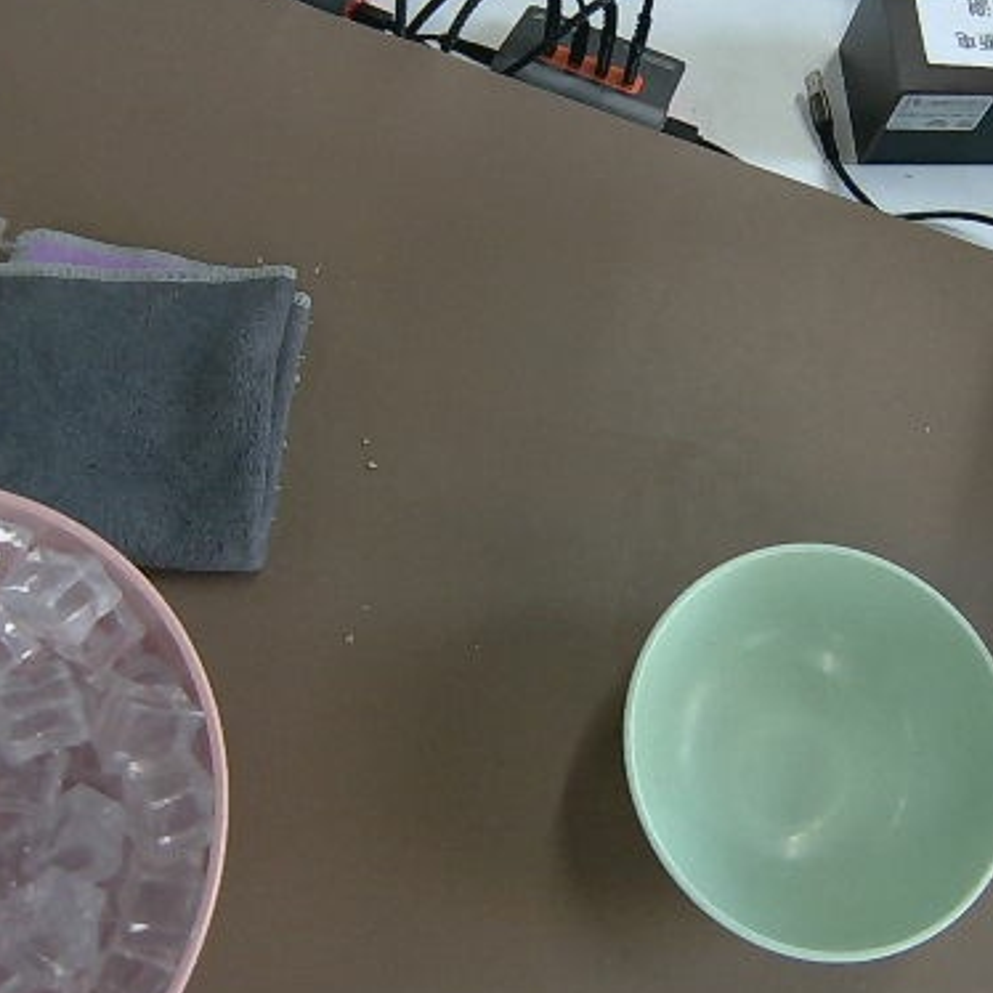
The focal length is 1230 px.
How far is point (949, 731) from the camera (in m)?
0.429
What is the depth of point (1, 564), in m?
0.363
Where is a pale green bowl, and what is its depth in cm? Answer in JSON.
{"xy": [819, 726], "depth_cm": 44.9}
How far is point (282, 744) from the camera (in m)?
0.437
